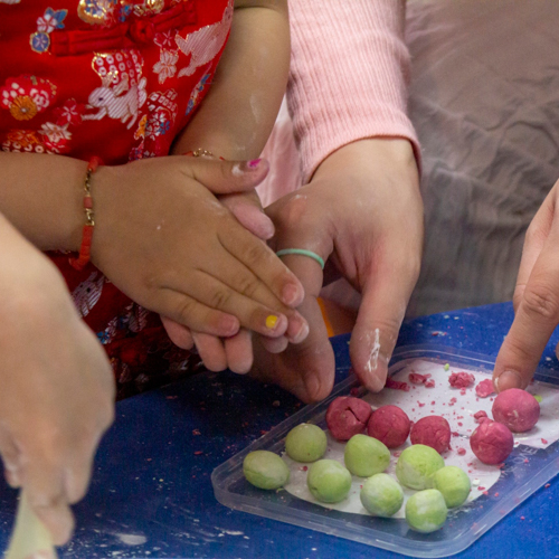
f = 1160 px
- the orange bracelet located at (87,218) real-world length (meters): 0.05
